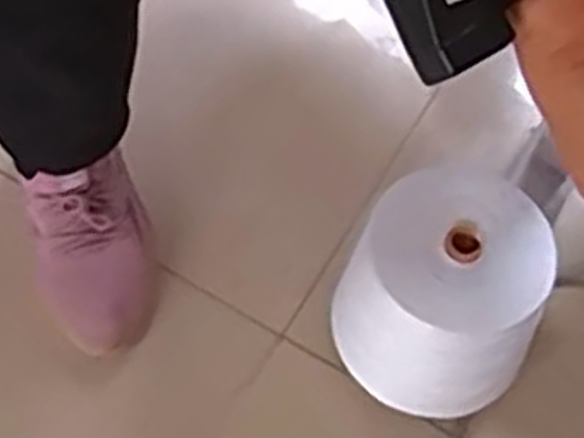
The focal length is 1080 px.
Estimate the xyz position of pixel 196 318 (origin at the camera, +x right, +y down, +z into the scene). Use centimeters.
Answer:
(-8.1, 8.4, 91.7)

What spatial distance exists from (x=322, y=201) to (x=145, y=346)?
197mm

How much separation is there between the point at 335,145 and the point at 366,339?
21.2 centimetres

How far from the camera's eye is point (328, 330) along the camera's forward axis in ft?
2.969

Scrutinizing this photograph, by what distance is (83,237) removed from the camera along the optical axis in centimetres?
87.5

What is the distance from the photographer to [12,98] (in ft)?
2.580

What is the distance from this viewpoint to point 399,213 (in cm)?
77.2

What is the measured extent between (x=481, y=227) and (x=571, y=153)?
385 mm

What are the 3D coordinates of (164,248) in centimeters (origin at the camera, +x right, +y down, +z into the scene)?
(-11.2, 2.5, 93.8)

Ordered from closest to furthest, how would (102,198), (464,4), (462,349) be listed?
(464,4) < (462,349) < (102,198)

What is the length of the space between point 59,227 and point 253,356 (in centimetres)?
19.3

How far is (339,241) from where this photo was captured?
0.935 metres

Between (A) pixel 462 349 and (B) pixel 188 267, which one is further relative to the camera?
(B) pixel 188 267

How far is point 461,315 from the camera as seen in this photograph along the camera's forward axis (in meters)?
0.759

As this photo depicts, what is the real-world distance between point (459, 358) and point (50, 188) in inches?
13.74

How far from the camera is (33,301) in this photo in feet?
3.033

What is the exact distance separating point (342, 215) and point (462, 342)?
8.33 inches

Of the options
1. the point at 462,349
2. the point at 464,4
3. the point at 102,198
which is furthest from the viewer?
the point at 102,198

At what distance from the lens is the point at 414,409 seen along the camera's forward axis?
863mm

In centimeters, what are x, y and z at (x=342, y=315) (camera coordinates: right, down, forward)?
(3.9, 7.5, 85.1)

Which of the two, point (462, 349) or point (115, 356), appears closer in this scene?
point (462, 349)

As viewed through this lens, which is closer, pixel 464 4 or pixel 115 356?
pixel 464 4

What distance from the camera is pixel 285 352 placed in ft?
2.975
